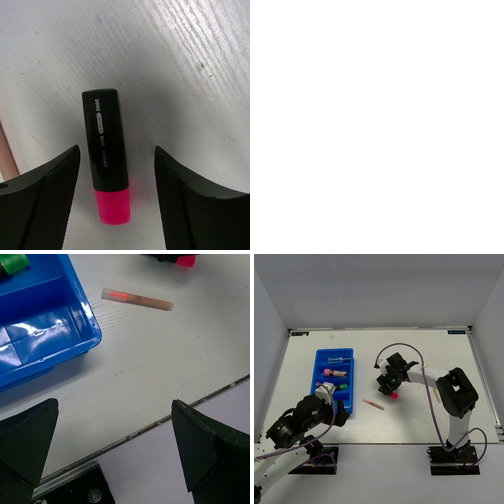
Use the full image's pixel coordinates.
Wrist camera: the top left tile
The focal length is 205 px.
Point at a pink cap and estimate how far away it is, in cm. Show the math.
Location: (113, 207)
Edges: (98, 208), (129, 205)
Size in pixels = √((129 − 98)² + (208 − 205)²) = 31 px
Real size ≈ 2.5 cm
Depth = focal length × real size ÷ size in pixels = 205 × 2.5 ÷ 31 = 16.5 cm
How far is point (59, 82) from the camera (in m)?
0.143
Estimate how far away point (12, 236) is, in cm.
6.4
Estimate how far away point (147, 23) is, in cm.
12.1
